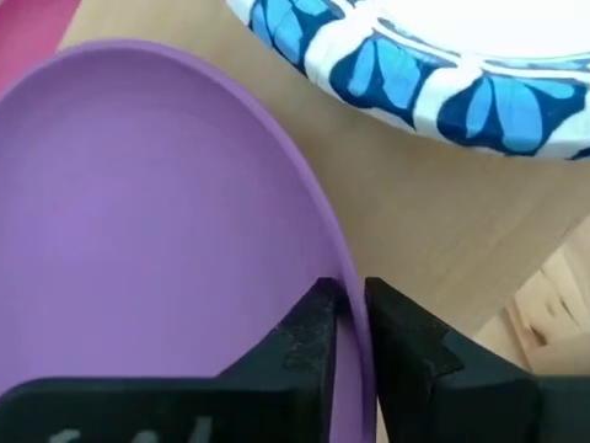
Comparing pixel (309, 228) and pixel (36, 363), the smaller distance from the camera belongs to pixel (309, 228).
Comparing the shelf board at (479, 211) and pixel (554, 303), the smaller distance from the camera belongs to the shelf board at (479, 211).
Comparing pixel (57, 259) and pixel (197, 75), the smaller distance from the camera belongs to pixel (197, 75).
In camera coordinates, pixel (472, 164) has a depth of 11.8 centimeters.
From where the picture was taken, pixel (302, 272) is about 11.8 centimeters away.
